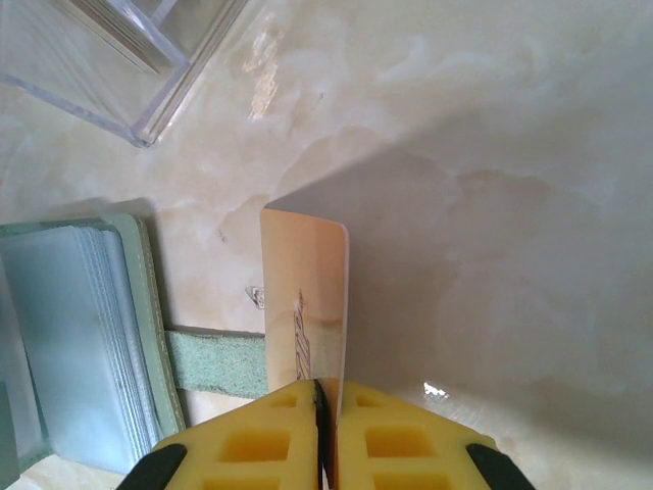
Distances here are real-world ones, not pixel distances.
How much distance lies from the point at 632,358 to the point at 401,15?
8.8 cm

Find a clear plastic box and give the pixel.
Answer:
[113,61]

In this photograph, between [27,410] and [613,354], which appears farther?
[27,410]

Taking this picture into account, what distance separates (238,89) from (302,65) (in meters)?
0.021

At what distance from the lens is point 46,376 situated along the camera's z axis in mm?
153

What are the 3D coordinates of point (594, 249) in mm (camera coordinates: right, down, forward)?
(55, 0, 81)

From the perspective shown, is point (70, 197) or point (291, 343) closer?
point (291, 343)

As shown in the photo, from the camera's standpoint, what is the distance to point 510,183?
0.281 feet

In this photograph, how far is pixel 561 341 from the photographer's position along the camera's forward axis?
0.087 meters

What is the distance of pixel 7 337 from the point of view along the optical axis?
0.498ft

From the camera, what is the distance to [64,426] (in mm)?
155

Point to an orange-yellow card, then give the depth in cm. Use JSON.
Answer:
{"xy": [304, 307], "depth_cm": 9.8}

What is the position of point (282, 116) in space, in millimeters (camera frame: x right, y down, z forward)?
(-12, -35, 106)

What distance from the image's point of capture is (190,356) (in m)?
0.135

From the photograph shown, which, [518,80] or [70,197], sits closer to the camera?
[518,80]

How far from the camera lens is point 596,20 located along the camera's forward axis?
0.074 metres

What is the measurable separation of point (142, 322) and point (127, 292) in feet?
0.036

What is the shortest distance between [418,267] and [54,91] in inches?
5.64

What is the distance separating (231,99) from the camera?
11.2 cm
